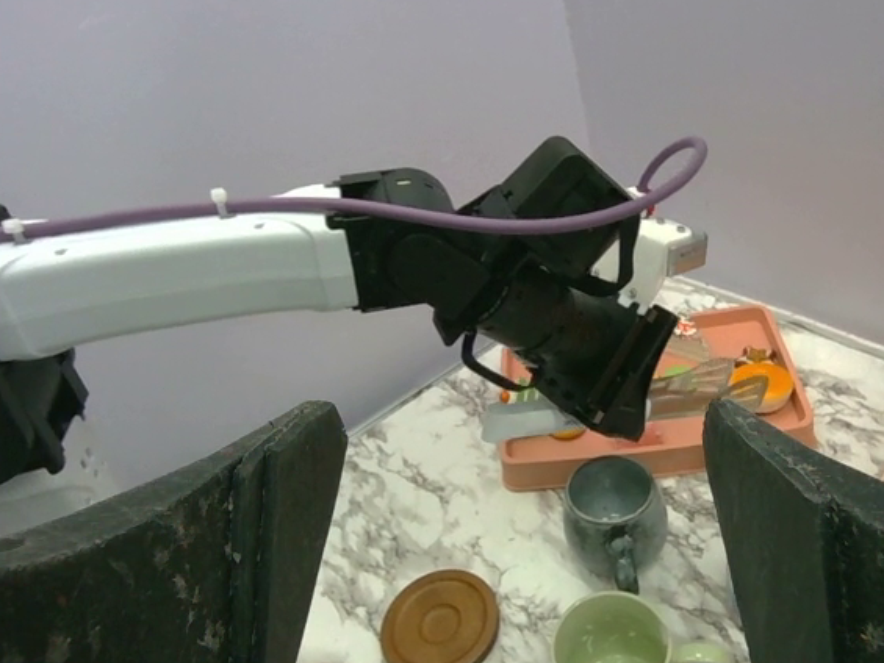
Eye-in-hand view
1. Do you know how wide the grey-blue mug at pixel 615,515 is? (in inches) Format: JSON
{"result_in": 3.9}
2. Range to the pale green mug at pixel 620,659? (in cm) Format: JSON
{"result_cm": 54.3}
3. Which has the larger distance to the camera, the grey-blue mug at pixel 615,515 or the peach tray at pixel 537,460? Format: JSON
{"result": "peach tray"}
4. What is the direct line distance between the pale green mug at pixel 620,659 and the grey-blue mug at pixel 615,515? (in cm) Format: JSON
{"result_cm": 11.8}
